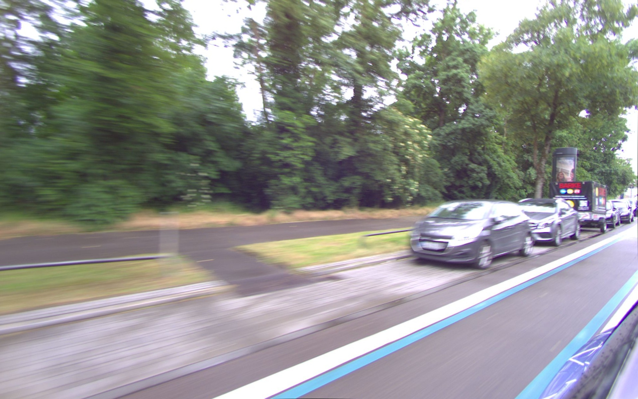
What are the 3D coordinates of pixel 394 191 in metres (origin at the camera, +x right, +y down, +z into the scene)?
(4.57, -0.22, 18.98)

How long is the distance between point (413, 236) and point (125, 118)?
897 cm

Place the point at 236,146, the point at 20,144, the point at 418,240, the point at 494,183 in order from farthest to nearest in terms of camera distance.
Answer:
the point at 494,183 → the point at 236,146 → the point at 20,144 → the point at 418,240

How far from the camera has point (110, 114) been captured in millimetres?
8555

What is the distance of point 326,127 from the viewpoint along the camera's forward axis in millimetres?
15609

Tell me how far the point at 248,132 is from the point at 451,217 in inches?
515

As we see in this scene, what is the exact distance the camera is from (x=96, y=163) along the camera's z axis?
9.90 meters

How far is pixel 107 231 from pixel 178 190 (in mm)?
4437

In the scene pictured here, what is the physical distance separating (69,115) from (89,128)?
5.04 feet

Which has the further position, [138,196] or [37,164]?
[138,196]

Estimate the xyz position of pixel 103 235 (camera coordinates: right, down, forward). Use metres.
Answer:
(-5.75, 1.03, 8.99)

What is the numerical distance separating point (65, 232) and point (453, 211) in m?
10.5

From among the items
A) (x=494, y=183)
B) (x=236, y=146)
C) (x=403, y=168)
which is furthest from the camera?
(x=494, y=183)

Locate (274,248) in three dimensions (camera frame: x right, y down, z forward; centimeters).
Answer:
(-99, 126, 815)

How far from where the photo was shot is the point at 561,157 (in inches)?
935

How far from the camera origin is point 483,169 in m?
24.1

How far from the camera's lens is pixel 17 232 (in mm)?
8313

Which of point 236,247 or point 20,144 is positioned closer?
point 236,247

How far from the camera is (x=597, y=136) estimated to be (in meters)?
43.3

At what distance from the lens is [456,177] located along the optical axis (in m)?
25.9

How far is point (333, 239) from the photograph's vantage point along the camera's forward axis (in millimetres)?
9208

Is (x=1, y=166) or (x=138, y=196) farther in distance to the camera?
(x=138, y=196)

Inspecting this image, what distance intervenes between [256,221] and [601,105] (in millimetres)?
20720
